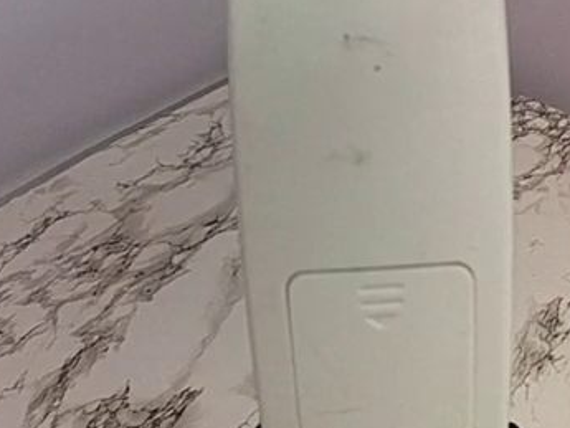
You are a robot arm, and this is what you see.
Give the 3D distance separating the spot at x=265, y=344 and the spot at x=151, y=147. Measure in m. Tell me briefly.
About 0.580 m apart.
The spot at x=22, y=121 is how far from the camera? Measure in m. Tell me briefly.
Around 0.575 m.
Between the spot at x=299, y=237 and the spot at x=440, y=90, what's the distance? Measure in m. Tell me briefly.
Just about 0.025 m.
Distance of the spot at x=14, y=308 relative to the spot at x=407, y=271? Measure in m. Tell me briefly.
Straight line: 0.477 m.
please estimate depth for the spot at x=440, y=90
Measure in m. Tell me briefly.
Around 0.064 m.
